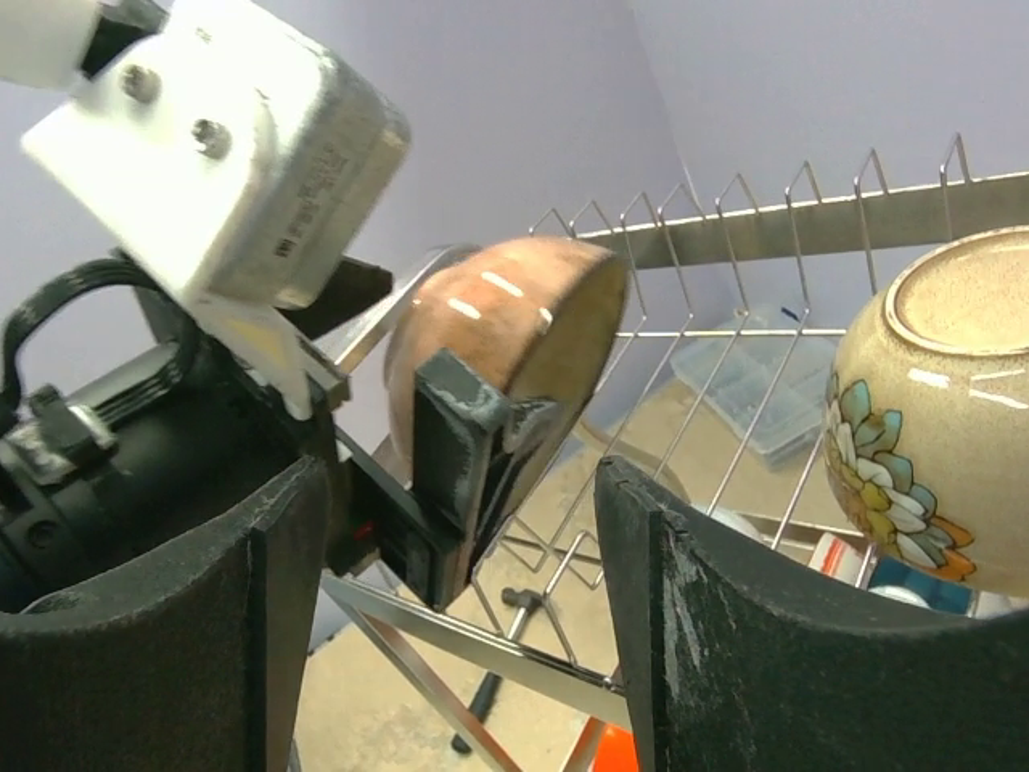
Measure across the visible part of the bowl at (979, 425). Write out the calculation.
True span ≈ 10.9 cm
Edges: (980, 234), (980, 589)
Apparent span = 589 - 234 = 355 px
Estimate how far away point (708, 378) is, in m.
0.779
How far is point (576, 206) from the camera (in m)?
0.796
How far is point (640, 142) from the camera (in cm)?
79.7
